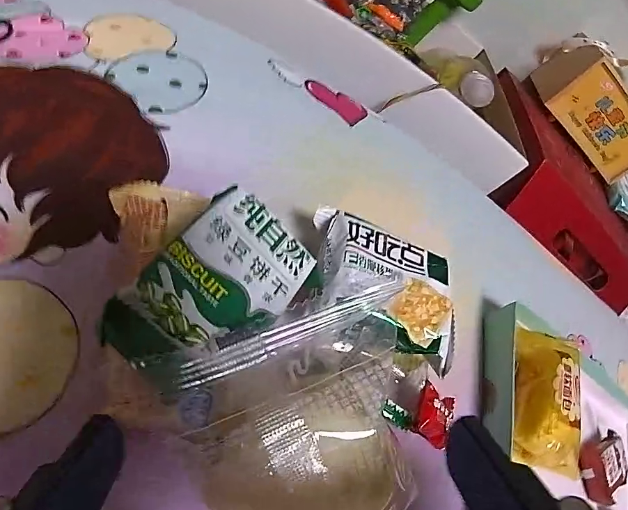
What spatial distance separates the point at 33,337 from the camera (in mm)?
127

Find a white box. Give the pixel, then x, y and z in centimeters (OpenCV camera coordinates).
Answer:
(324, 26), at (1.2, -19.2, 32.2)

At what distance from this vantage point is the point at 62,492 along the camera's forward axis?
0.211ft

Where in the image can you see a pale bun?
(303,471)

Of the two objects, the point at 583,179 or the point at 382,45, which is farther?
the point at 583,179

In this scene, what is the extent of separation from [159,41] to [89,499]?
26.2 centimetres

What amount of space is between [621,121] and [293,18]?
1.715 feet

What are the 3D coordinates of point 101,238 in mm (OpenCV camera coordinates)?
(-87, -8, 161)

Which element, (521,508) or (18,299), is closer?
(521,508)

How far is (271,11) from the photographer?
1.036 ft

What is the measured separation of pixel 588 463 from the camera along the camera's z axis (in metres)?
0.262

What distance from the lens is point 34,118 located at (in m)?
0.168

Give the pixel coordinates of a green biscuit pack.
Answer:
(214, 276)

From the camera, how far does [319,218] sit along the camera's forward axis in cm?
20.2

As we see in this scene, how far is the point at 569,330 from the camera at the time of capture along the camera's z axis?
0.365m

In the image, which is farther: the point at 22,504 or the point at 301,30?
the point at 301,30

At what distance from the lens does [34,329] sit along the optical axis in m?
0.128

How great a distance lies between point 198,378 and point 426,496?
146 millimetres

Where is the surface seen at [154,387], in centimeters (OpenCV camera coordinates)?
(-4.6, 3.8, 11.3)

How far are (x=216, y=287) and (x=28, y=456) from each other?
0.288 ft
